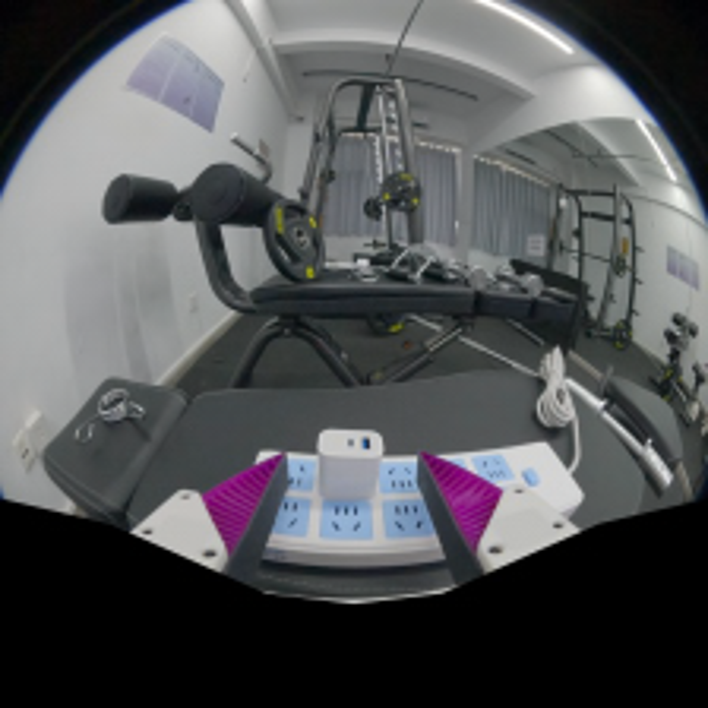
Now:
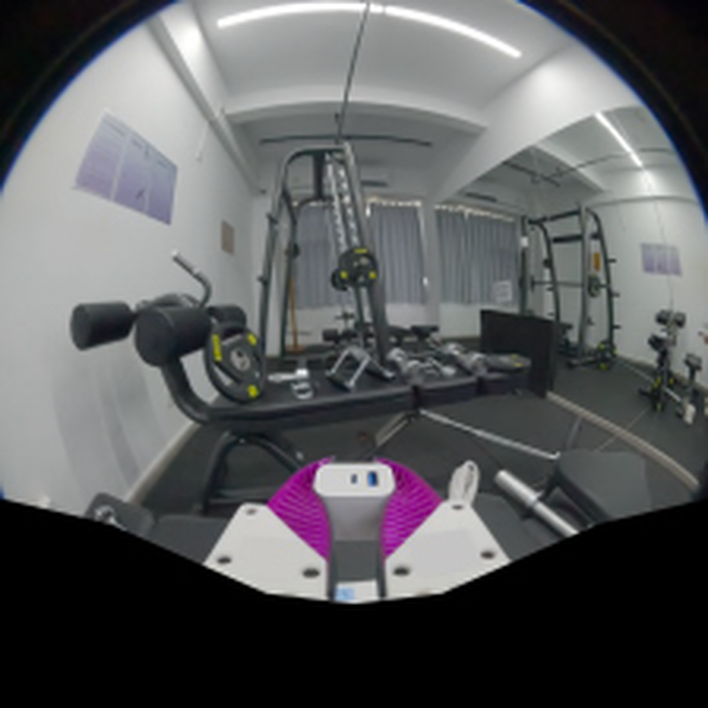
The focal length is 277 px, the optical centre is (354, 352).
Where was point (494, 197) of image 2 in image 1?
[533, 160]
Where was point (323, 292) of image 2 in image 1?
[353, 220]
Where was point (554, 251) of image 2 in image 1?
[585, 224]
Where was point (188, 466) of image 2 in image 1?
[205, 375]
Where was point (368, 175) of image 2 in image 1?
[409, 116]
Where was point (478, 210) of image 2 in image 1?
[515, 168]
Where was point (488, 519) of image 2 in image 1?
[578, 406]
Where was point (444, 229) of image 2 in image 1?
[480, 179]
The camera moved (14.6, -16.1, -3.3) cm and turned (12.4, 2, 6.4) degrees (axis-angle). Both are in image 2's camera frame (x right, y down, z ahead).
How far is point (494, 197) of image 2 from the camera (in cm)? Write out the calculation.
In image 1: (533, 160)
Lens distortion: too large to triangulate
Depth ≈ 399.9 cm
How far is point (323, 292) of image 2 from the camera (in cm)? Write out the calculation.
In image 1: (353, 220)
Lens distortion: too large to triangulate
Depth ≈ 437.1 cm
